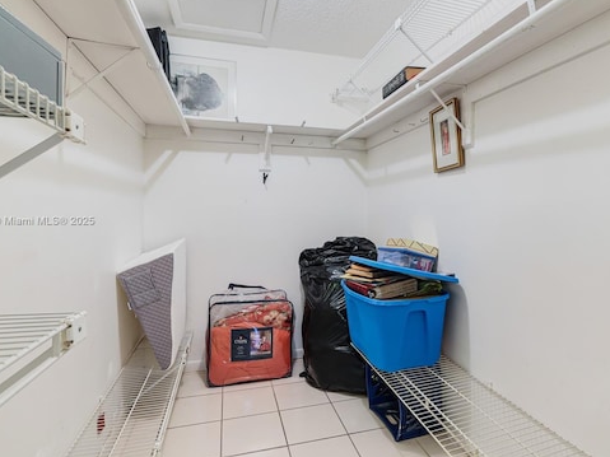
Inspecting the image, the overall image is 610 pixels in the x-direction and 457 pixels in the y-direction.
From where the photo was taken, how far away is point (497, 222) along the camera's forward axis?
137 cm

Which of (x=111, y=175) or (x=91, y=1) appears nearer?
(x=91, y=1)

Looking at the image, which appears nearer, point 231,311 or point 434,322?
point 434,322

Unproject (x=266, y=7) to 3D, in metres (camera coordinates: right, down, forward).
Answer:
(-0.22, -1.35, 2.02)

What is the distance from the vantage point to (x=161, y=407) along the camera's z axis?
6.17 feet

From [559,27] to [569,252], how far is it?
76 centimetres

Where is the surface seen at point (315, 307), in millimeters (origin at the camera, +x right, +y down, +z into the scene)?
(81, 514, 2190)

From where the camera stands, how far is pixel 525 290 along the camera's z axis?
4.03 feet

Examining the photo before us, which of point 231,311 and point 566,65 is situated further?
point 231,311

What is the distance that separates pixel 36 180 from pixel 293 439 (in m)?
1.58

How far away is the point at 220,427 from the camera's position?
1871 mm

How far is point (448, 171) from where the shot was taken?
1.70 meters

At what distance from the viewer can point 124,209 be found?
6.68 feet

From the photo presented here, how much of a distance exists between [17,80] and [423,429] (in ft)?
6.54

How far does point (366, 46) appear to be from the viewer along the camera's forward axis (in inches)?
96.2

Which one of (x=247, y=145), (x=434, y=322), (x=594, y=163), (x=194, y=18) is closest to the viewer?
(x=594, y=163)

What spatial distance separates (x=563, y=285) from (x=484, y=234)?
1.36 ft

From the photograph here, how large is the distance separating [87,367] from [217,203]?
4.47 ft

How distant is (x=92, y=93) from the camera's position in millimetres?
1562

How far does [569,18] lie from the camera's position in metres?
0.96

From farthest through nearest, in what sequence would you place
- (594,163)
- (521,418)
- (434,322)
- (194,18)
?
1. (194,18)
2. (434,322)
3. (521,418)
4. (594,163)

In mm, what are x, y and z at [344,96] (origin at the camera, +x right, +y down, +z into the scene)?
(333, -1071, 2634)

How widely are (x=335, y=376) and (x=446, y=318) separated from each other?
0.83 meters
